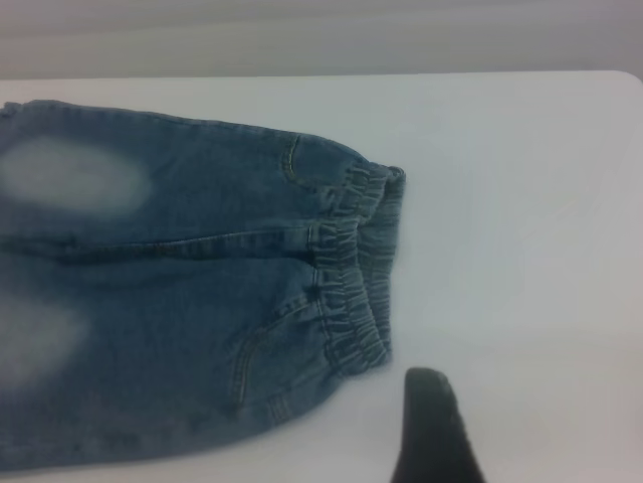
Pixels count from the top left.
Which sits further from the lens, the surface at (325, 161) or the waistband seen at (344, 292)? The surface at (325, 161) is the more distant one.
how far between the waistband seen at (344, 292) and the surface at (325, 161)
Answer in centimetres. I get 16.7 cm.
Give the depth of the surface at (577, 103) relative to the camera. Answer in centimetres. That's 64.8 cm.
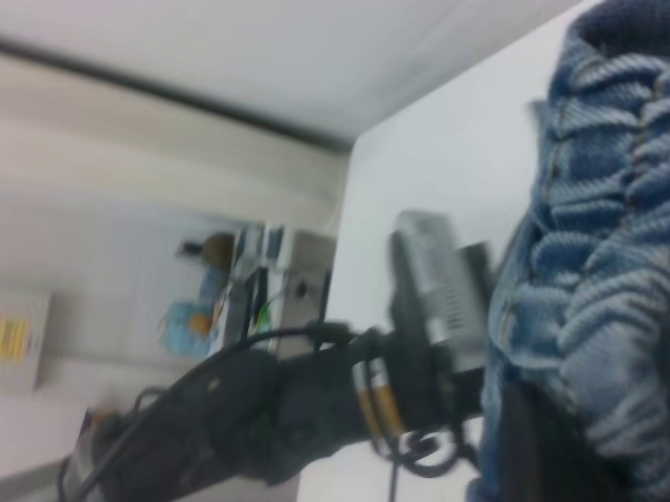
Which sits further from the lens, the surface at (317, 398) or the surface at (186, 304)? The surface at (186, 304) is the more distant one.
how far between the surface at (80, 250) and the surface at (186, 304)
Answer in centimetres. I get 52.7 cm.
Give the depth of the surface at (139, 328) relative to the camera. Answer in centimetres. That's 292.7 cm.
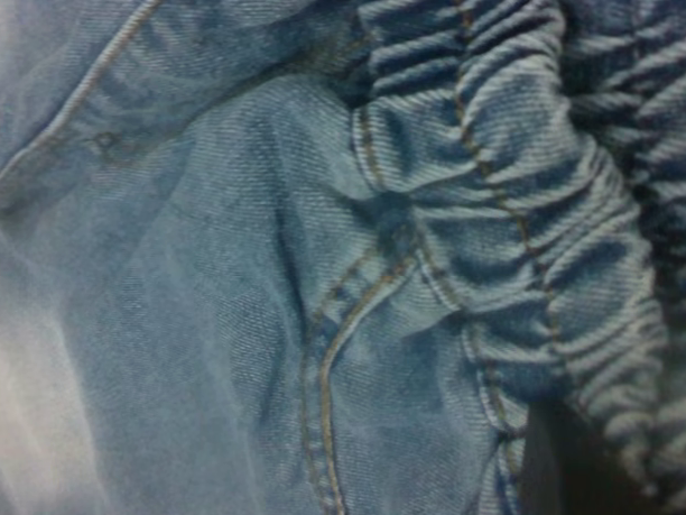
Which sits further from the lens, the surface at (427, 353) or the surface at (565, 257)? The surface at (427, 353) is the more distant one.
how far between the surface at (334, 438) and the ruffles seen at (517, 213)
Answer in centimetres. I get 7.2 cm.
Give the depth of the surface at (670, 300) relative to the camera. Answer in centimetres. That's 10.5 cm.
